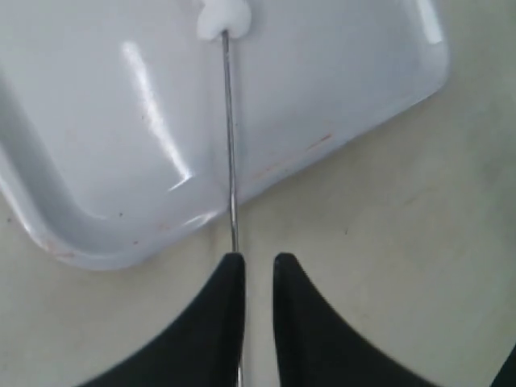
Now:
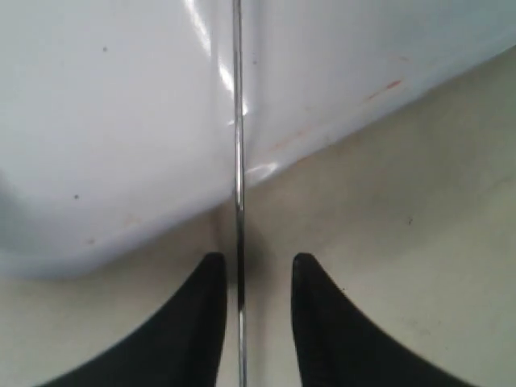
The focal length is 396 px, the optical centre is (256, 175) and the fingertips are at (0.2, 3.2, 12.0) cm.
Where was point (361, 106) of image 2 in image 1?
[307, 150]
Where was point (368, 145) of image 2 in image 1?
[315, 177]
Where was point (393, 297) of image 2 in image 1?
[339, 288]
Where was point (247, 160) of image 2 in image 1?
[237, 186]
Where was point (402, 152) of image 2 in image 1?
[338, 182]
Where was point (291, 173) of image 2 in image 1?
[265, 196]
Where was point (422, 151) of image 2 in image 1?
[351, 181]
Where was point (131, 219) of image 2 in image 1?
[161, 228]
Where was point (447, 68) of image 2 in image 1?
[360, 126]
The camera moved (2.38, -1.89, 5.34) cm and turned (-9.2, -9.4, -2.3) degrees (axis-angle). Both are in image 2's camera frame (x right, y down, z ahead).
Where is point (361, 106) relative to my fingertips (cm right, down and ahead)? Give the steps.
Same point in image 1: (307, 150)
Lens distortion: small
Corrected for the turn = (307, 150) rotated by (9.2, 9.4, 2.3) degrees = (380, 86)
Shift in y = 86 − 106 = -20 px
Pixels from centre = 86 − 175 = -89 px
Depth = (focal length × move down − pixels from centre × move ahead) ÷ shift = (396 × (-1.89) − (-89) × 5.34) ÷ (-20) = (-748.44 − (-475.26)) ÷ (-20) = -273.18 ÷ (-20) = 13.7 cm
Right of the camera = (x − centre x) × depth ÷ focal length = (361 − 256) × 13.7 ÷ 396 = 3.6 cm
Down from the camera = (y − centre y) × depth ÷ focal length = (106 − 175) × 13.7 ÷ 396 = -2.4 cm
From the fingertips = (right, down, depth) − fingertips = (3.6, -2.4, 13.7) − (0.2, 3.2, 12.0) = (3.4, -5.6, 1.7) cm
Would closing now pinch that exact spot? no
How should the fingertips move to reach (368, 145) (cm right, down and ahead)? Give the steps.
Same point in image 1: (315, 177)
Lens distortion: small
Corrected for the turn = (315, 177) rotated by (9.2, 9.4, 2.3) degrees = (386, 115)
Shift in y = 115 − 145 = -30 px
Pixels from centre = 115 − 175 = -60 px
Depth = (focal length × move down − pixels from centre × move ahead) ÷ shift = (396 × (-1.89) − (-60) × 5.34) ÷ (-30) = (-748.44 − (-320.4)) ÷ (-30) = -428.04 ÷ (-30) = 14.3 cm
Right of the camera = (x − centre x) × depth ÷ focal length = (368 − 256) × 14.3 ÷ 396 = 4.0 cm
Down from the camera = (y − centre y) × depth ÷ focal length = (145 − 175) × 14.3 ÷ 396 = -1.1 cm
From the fingertips = (right, down, depth) − fingertips = (4.0, -1.1, 14.3) − (0.2, 3.2, 12.0) = (3.8, -4.3, 2.3) cm
Would closing now pinch that exact spot? no
